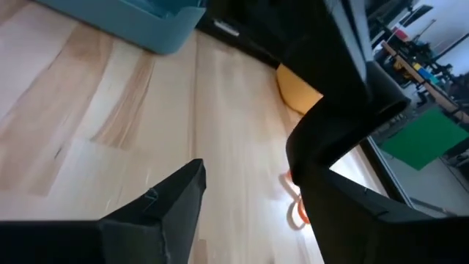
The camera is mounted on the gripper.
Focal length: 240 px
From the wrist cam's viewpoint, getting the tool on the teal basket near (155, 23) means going up.
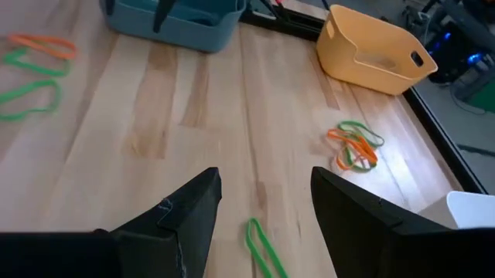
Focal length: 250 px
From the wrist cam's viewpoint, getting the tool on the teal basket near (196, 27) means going up.
